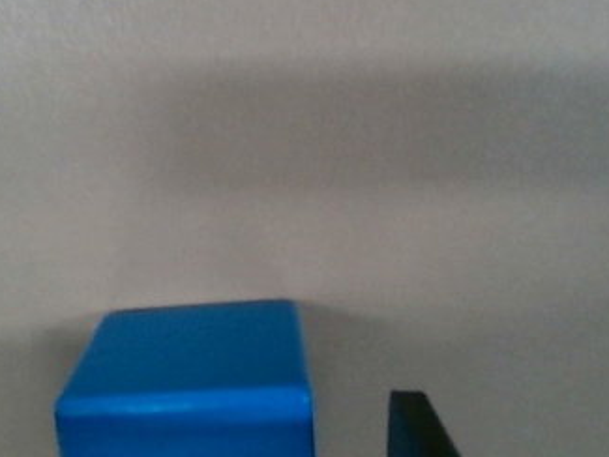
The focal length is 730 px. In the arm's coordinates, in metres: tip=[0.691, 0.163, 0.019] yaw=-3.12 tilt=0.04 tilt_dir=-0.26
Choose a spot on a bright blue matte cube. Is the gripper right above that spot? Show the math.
Bright blue matte cube: pixel (190, 444)
Going straight down, the gripper lands at: (185, 409)
Gap right in the image ≈ 0.003 m
Gap up in the image ≈ 0.002 m
Image right, in the arm's axes = (cos(yaw), sin(yaw)) = (cos(-3.12), sin(-3.12)) = (-1.000, -0.022)
Image up, in the arm's axes = (-sin(yaw), cos(yaw)) = (0.022, -1.000)
Move = gap right × image right + gap up × image up = 0.003 × (-1.000, -0.022) + 0.002 × (0.022, -1.000) = (-0.003, -0.002) m
New position = tip + move = (0.691, 0.163) + (-0.003, -0.002) = (0.688, 0.161) m
Distance to move = √((-0.003)² + (-0.002)²) = 0.004 m
Lined up (within 0.02 m)? 0.004 < 0.02, so yes
